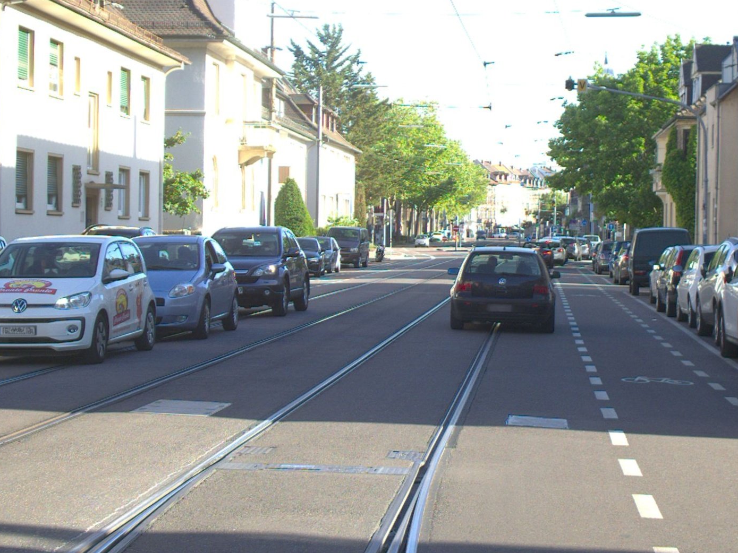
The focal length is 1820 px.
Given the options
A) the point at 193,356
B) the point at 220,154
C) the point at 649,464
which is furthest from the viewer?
the point at 220,154

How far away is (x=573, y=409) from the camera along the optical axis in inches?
655

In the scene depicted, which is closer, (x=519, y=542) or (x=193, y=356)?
(x=519, y=542)

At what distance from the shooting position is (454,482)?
11471 mm

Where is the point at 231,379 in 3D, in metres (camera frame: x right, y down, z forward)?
(-1.41, 1.04, 18.61)

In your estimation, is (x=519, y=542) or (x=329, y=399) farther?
(x=329, y=399)

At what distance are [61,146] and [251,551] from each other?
3621cm

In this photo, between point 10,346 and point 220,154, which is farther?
point 220,154

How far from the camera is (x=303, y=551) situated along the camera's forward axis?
8.80 metres

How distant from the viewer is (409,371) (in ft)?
67.8

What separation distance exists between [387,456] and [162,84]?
4443cm

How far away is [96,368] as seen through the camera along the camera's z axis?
1966cm

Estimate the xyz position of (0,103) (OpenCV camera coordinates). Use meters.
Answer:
(-8.09, -3.78, 39.79)

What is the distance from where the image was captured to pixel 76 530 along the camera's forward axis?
927 centimetres

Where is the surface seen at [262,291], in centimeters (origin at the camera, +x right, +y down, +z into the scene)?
(-190, 25, 3239)

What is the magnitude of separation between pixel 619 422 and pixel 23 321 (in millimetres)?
7456

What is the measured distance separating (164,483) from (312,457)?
67.5 inches

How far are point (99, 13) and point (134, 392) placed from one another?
96.6 ft

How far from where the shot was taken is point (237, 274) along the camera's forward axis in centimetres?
2655

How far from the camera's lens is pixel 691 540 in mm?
9588

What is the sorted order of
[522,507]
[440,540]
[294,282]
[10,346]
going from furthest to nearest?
1. [294,282]
2. [10,346]
3. [522,507]
4. [440,540]

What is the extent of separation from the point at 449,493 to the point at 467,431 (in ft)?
11.1

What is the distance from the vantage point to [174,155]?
188ft
